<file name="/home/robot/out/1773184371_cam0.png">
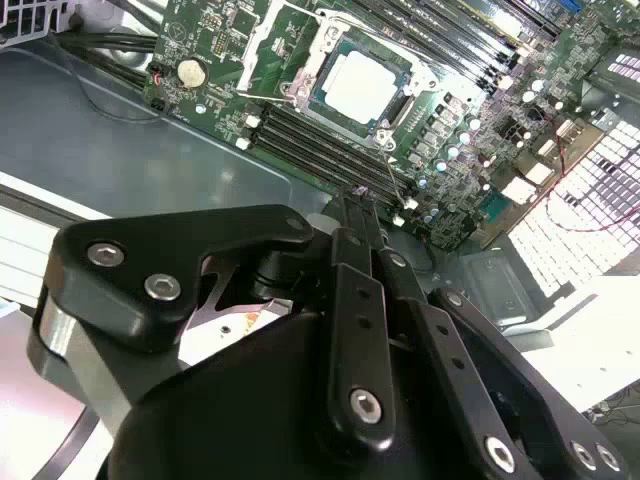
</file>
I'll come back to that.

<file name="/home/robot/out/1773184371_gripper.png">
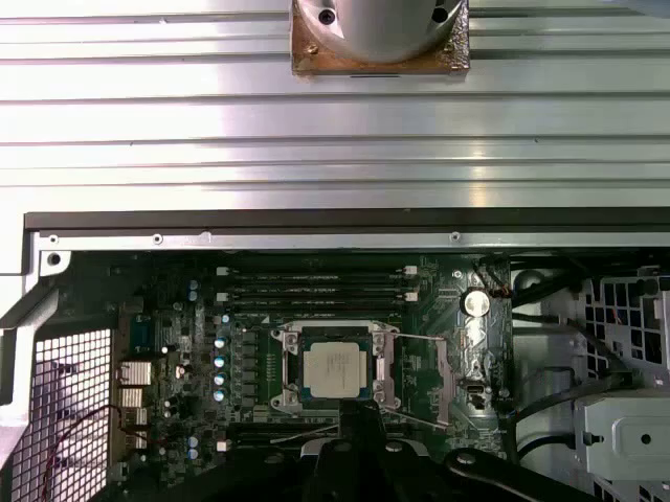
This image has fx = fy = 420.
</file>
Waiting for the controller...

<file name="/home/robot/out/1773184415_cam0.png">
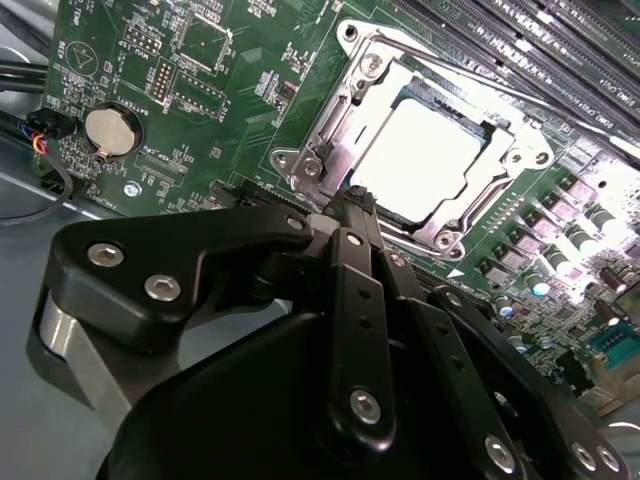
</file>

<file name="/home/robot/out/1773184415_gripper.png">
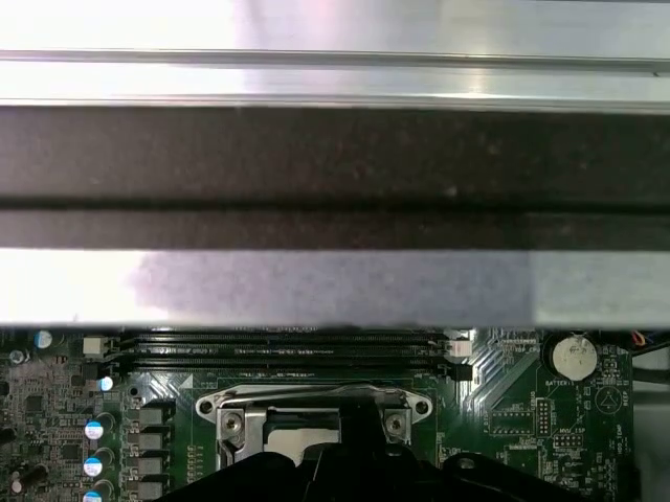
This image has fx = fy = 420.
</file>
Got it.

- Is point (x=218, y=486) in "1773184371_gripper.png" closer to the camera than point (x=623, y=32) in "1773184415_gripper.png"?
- Yep.
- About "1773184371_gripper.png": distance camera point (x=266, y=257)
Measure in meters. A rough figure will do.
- 0.34 m.
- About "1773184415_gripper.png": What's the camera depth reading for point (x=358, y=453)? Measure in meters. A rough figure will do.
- 0.11 m.
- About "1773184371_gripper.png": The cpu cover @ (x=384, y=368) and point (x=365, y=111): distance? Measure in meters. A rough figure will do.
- 0.21 m.
